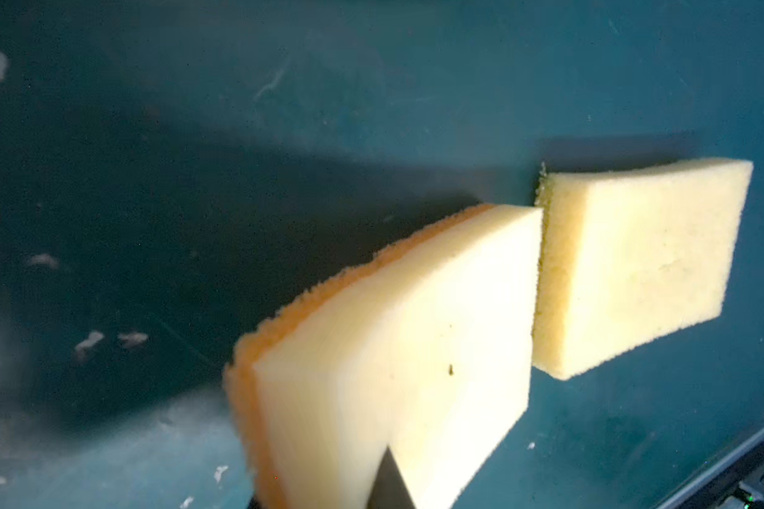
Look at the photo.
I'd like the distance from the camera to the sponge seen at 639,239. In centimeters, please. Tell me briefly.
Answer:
The depth is 15.4 cm.
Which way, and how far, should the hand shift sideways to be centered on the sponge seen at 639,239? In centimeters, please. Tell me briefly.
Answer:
That's 11.6 cm right.
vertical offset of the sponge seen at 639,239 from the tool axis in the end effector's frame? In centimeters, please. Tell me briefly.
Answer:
A correction of 1.0 cm up.
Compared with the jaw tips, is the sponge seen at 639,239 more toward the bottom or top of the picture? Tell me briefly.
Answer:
The sponge seen at 639,239 is nearer the top of the picture than the jaw tips.
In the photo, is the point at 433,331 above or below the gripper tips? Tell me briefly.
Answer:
In the photo, the point at 433,331 is above the gripper tips.
